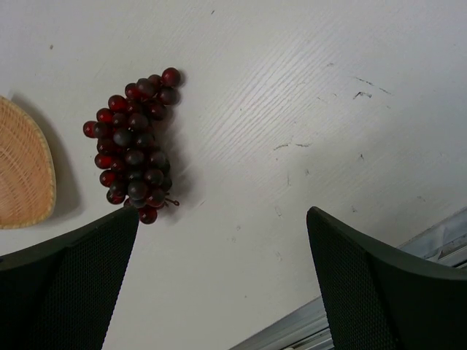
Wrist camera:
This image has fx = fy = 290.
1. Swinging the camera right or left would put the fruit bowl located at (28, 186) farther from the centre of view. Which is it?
right
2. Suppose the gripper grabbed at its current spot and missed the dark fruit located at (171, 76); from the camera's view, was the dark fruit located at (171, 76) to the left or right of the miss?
left
